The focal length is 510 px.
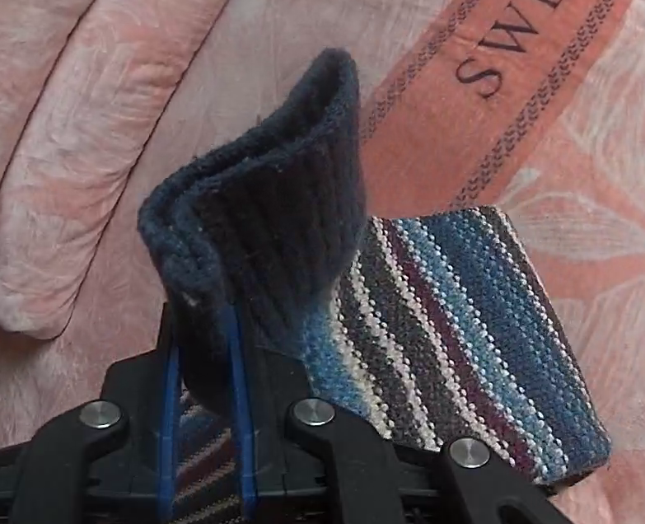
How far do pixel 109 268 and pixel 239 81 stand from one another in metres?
0.284

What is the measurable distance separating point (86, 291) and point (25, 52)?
0.322m

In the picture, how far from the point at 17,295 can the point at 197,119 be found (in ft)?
1.065

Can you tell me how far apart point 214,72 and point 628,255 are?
507 millimetres

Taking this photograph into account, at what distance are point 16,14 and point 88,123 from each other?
0.534 ft

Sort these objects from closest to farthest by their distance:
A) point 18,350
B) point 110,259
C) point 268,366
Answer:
1. point 268,366
2. point 110,259
3. point 18,350

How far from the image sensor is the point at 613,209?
0.267 meters

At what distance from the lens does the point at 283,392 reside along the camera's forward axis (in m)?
0.091

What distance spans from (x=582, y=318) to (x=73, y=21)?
617 mm

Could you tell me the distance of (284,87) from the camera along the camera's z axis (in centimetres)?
48.6

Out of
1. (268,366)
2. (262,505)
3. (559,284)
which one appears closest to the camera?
(262,505)

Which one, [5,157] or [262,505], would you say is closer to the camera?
[262,505]

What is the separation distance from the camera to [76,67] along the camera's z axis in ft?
1.749

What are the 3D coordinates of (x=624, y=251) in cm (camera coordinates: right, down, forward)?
(17.7, 0.1, 25.6)

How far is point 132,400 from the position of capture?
0.086 m

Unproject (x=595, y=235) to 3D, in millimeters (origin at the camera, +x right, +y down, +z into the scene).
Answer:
(164, -9, 270)

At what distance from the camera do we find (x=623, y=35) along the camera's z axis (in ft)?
0.924

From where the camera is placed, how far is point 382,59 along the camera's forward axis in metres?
0.412

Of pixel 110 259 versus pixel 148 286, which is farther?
pixel 110 259

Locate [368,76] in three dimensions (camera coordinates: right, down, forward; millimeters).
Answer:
(44, -157, 417)

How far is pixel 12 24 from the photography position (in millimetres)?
449

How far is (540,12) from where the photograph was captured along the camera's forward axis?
32.8 cm

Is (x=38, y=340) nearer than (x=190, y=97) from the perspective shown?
No
